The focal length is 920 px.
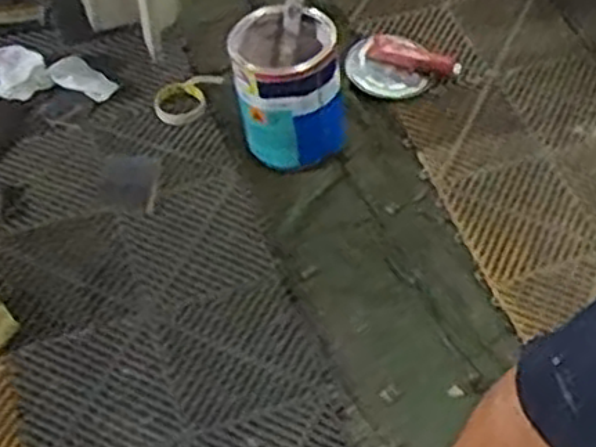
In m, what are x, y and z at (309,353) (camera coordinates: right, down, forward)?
(0.016, 0.186, 1.316)

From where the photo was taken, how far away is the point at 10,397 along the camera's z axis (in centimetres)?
123.2

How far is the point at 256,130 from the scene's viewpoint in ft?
4.77

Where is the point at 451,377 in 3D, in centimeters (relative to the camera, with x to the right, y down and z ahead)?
(21.7, 21.7, 130.1)

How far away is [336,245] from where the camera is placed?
1.44 m

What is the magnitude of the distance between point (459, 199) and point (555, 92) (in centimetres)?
33.6

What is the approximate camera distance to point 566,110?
1.63 m

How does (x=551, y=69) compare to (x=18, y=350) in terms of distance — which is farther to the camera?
(x=551, y=69)

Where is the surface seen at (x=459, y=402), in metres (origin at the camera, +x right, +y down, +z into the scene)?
(0.225, 0.248, 1.282)

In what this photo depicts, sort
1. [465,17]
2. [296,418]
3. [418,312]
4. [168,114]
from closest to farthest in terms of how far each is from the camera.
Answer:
[296,418] → [418,312] → [168,114] → [465,17]

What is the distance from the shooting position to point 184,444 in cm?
120.7

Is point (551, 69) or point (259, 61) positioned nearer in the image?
point (259, 61)

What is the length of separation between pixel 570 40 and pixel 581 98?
6.49 inches

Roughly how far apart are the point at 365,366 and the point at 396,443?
0.405ft

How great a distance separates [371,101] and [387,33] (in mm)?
163

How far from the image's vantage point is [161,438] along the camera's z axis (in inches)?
47.60

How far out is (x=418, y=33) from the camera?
5.649ft

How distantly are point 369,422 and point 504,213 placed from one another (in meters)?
0.43

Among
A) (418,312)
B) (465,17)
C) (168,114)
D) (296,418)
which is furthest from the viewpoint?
(465,17)

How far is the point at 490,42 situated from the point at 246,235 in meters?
0.65

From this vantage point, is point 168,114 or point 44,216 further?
point 168,114

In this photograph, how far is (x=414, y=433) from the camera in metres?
1.25

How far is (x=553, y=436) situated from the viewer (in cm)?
69.3
